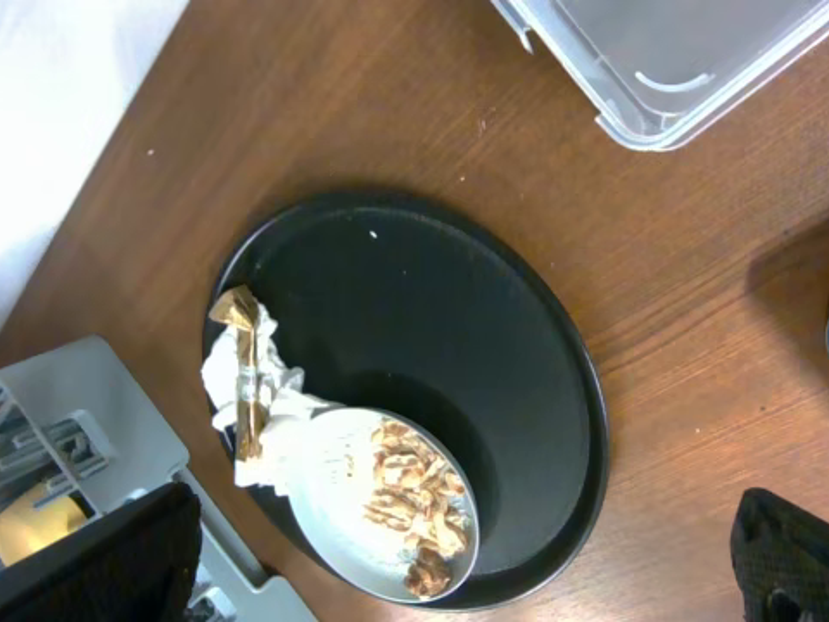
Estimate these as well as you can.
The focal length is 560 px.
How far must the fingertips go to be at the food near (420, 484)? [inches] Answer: The fingertips are 15.0 inches from the food near (420, 484).
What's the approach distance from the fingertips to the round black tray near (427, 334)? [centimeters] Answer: 31.2 centimeters in the pointing direction.
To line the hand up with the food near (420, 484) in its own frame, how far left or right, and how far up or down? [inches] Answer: The sideways and vertical offset from the gripper's axis to the food near (420, 484) is 1.4 inches to the left and 9.8 inches down.
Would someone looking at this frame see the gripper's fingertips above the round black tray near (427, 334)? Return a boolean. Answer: False.
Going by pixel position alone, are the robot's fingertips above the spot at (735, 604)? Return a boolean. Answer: True.
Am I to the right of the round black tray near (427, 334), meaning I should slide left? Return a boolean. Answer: True
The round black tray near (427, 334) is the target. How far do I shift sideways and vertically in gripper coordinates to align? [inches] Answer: The in-plane displacement from the gripper axis to the round black tray near (427, 334) amounts to 1.2 inches to the left and 4.9 inches down.
